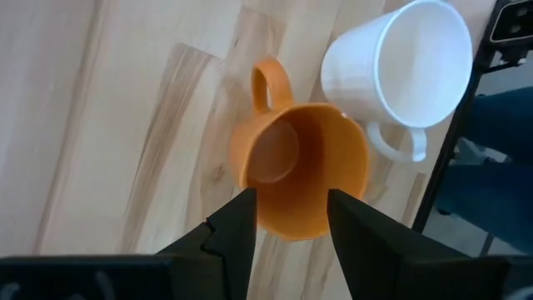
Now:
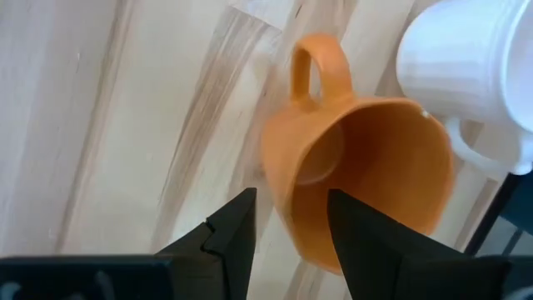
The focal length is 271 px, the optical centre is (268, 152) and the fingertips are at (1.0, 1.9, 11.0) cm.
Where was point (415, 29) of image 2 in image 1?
[334, 52]
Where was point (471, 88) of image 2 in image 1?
[368, 96]
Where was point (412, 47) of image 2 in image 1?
[334, 66]
